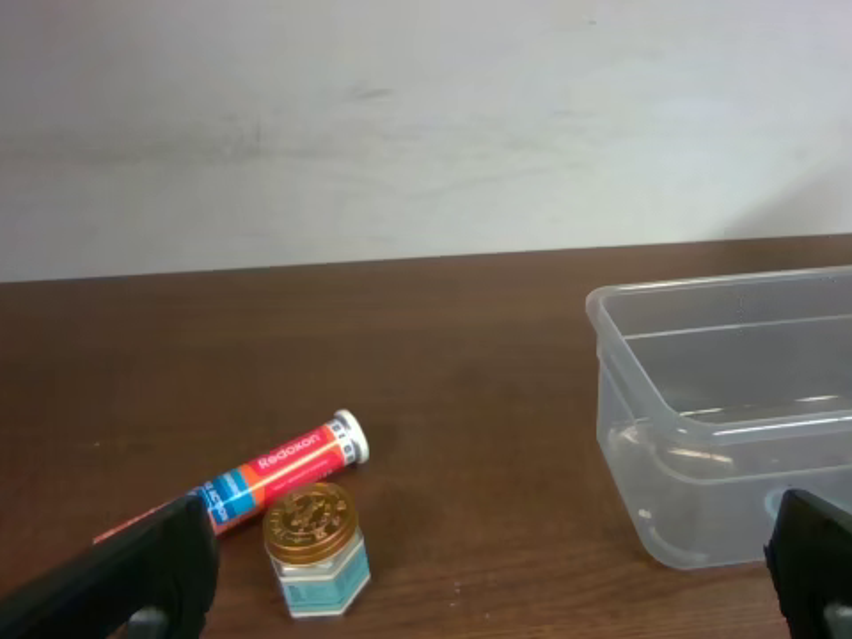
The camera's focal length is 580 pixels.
Input: Test item: indicate whether the small gold-lidded jar is located left or right of the gripper.
Output: left
Input: Test item: indicate whether the container located at (778, 373) is located left or right of the gripper.
Output: right
Input: How much more forward travel do the fingers need to be level with the container located at (778, 373) (centimetres)?
Output: ~25.1 centimeters
Input: Tell me the along-axis distance from the gripper's tips to the small gold-lidded jar. Report lengths in centimetres.
Output: ~10.7 centimeters
